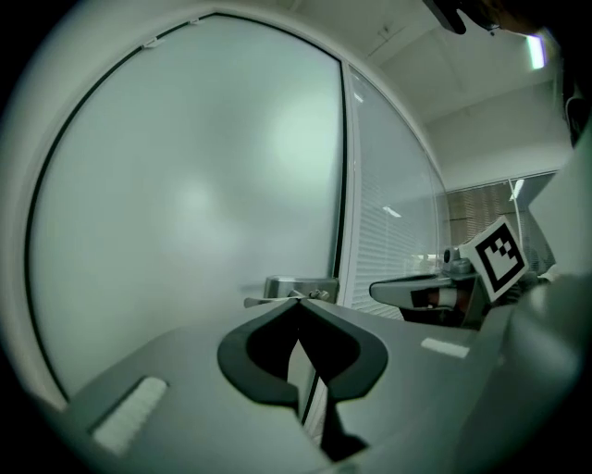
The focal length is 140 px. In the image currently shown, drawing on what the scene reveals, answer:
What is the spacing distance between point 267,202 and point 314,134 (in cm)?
25.0

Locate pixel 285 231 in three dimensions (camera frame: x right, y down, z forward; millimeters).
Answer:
(-24, -7, 296)

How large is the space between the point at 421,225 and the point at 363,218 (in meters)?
0.628

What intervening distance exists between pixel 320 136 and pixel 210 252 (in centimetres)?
40.6

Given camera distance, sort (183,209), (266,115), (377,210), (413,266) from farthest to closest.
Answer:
(413,266) > (377,210) > (266,115) > (183,209)

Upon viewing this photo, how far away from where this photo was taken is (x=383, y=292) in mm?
156

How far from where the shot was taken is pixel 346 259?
0.337 m

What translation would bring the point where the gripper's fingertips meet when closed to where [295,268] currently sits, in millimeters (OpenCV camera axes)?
(-11, 21, 192)

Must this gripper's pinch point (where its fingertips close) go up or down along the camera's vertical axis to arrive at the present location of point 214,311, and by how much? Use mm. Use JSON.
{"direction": "down", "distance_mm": 93}

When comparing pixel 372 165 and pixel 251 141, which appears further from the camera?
pixel 372 165

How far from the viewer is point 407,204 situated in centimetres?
57.1

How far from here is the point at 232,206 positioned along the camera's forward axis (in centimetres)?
25.1

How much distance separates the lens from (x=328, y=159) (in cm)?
35.7

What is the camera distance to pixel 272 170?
0.288 meters

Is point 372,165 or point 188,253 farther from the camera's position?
point 372,165

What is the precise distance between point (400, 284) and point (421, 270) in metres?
0.847

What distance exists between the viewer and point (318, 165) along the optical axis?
1.121 ft

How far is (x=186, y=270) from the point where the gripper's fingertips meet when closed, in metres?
0.229

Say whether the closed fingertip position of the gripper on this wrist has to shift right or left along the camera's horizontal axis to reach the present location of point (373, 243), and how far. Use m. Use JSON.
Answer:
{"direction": "right", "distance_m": 0.231}

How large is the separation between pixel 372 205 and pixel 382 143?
1.130ft

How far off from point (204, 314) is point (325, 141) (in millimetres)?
514

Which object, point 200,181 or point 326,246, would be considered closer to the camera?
point 200,181

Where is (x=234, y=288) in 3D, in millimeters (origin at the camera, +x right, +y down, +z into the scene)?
(-119, 102, 245)

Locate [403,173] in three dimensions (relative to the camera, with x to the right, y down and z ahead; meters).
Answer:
(0.553, -0.319, 0.584)

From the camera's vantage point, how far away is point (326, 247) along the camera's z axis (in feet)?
1.121

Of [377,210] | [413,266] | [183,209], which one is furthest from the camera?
[413,266]

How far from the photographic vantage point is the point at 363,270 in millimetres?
380
